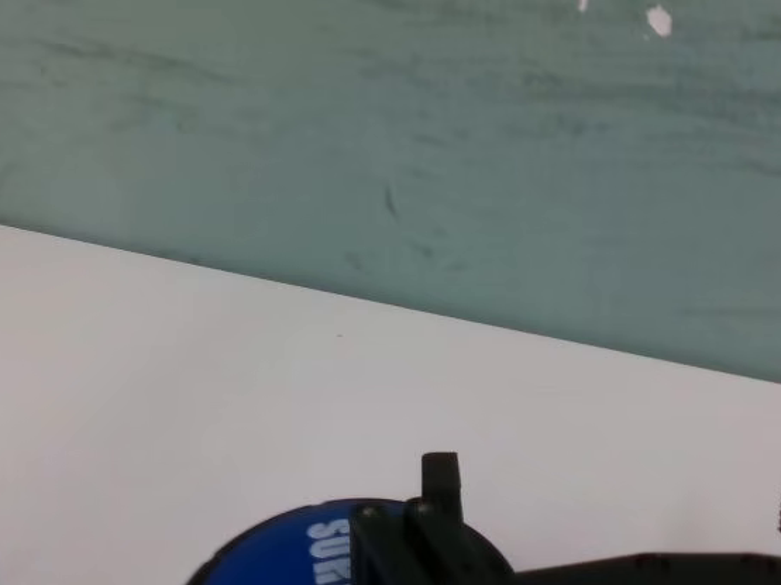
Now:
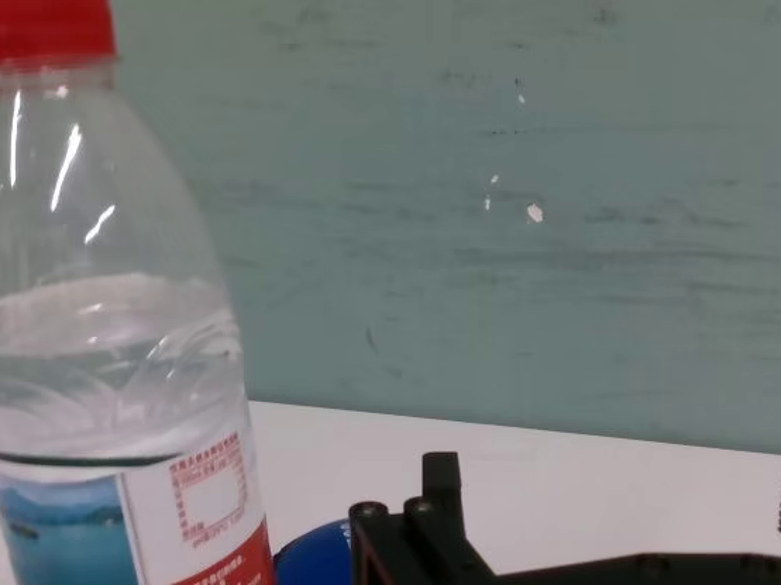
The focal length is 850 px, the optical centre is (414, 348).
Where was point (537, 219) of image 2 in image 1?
[662, 31]
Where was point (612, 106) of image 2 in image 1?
out of view
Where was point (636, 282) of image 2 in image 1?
out of view
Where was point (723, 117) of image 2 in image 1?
out of view
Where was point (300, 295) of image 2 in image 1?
[296, 131]
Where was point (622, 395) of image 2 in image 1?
[754, 316]
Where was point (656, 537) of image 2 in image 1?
out of view
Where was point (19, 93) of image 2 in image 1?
out of view
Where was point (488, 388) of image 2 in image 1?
[552, 287]
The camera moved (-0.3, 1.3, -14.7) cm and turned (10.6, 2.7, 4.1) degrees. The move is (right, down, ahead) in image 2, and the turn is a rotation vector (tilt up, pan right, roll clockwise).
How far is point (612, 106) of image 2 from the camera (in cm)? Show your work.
Match in image 1: out of view, so can't triangulate
Depth ≈ 41.6 cm
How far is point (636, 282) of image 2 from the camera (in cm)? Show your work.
Match in image 1: out of view, so can't triangulate
Depth ≈ 44.0 cm
